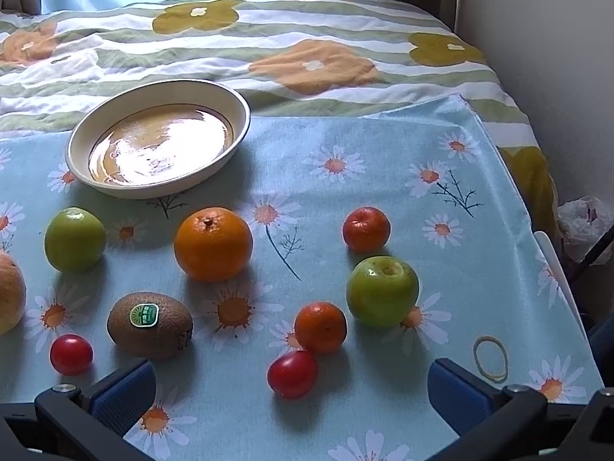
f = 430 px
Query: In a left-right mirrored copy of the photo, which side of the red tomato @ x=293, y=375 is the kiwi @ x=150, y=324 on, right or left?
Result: right
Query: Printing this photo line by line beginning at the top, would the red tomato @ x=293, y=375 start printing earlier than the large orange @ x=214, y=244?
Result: no
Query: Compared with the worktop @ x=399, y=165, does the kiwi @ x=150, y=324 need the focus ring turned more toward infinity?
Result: no
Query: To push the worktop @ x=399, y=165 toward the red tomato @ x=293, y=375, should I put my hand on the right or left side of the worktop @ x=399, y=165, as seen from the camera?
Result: right
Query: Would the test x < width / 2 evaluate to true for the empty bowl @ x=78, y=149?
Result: yes
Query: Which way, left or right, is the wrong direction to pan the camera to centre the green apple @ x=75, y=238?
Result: right
